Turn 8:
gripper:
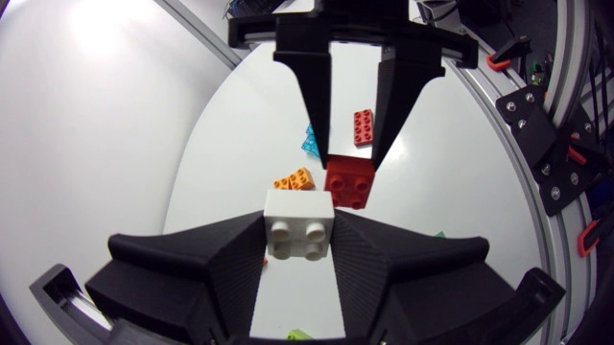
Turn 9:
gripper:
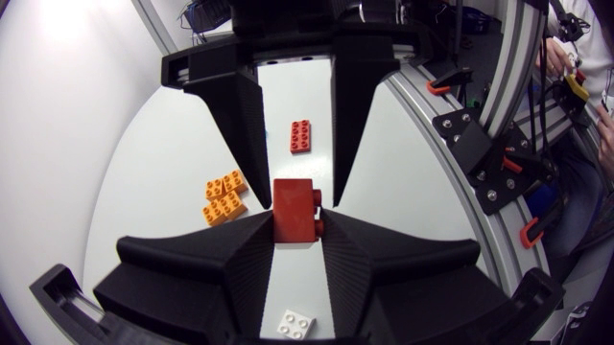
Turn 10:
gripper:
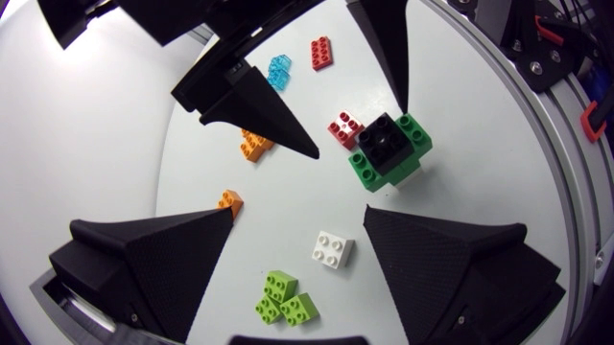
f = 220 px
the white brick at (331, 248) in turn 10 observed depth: 19.6 cm
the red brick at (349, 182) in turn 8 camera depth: 13.3 cm
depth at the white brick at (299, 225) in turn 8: 9.8 cm
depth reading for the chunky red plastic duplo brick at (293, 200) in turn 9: 12.1 cm
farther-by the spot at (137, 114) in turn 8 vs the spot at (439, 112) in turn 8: 39.8 cm
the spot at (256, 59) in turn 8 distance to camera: 80.9 cm
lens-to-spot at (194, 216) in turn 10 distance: 7.9 cm
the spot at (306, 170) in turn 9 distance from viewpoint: 32.6 cm
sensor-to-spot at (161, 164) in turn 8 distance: 71.5 cm
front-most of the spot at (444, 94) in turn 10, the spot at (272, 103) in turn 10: the spot at (272, 103) in turn 10
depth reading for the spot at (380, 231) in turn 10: 9.1 cm
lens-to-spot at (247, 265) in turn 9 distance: 6.1 cm
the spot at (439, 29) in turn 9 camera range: 119.3 cm
